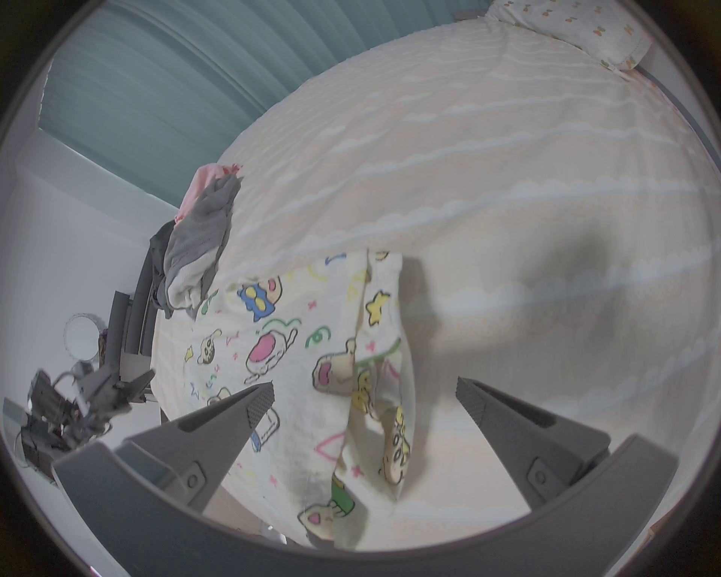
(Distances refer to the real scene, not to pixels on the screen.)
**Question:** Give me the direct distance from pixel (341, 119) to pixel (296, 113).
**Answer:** 33.6 centimetres

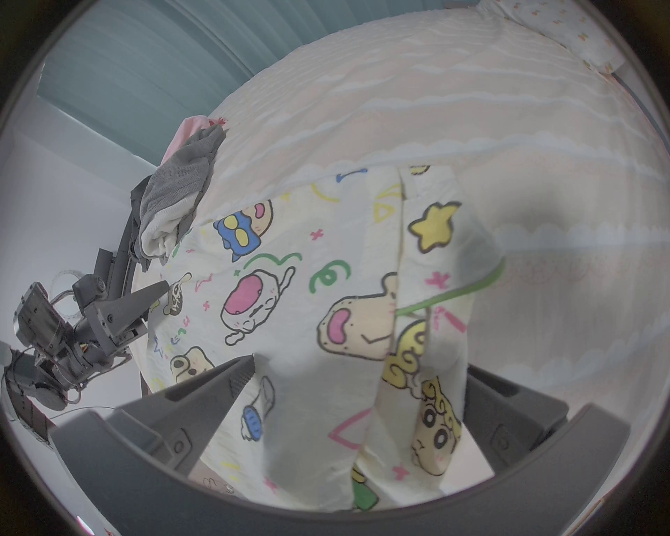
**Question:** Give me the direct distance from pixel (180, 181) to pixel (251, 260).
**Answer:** 31.5 centimetres

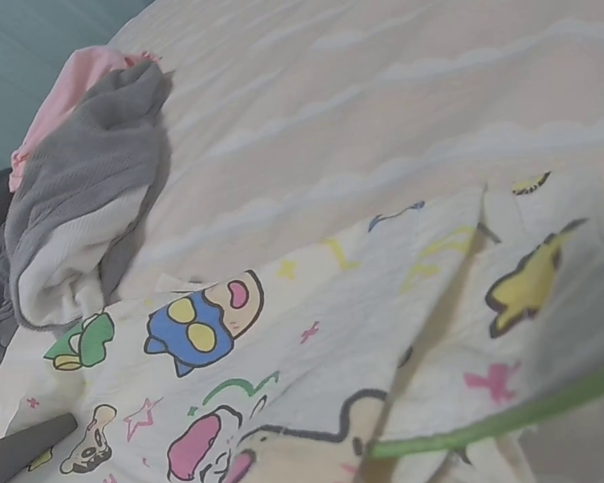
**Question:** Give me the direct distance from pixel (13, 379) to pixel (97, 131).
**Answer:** 32.0 centimetres

